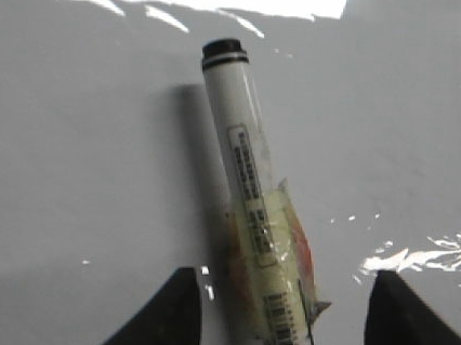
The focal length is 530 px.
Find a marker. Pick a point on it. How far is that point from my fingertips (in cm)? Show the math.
Where the fingertips would meet: pixel (286, 306), depth: about 11.6 cm
Marker: pixel (269, 249), depth: about 16.7 cm
Ahead = object depth - fingertip depth = 16.7 - 11.6 = 5.1 cm
Right of the fingertips: about -0.5 cm
Down from the fingertips: about -0.3 cm
Straight-line distance = sqrt(ahead^2 + right^2 + down^2) = sqrt(5.1^2 + (-0.5)^2 + (-0.3)^2) = 5.1 cm
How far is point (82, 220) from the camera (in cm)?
16.3
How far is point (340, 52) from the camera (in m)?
0.21
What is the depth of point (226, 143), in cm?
17.0
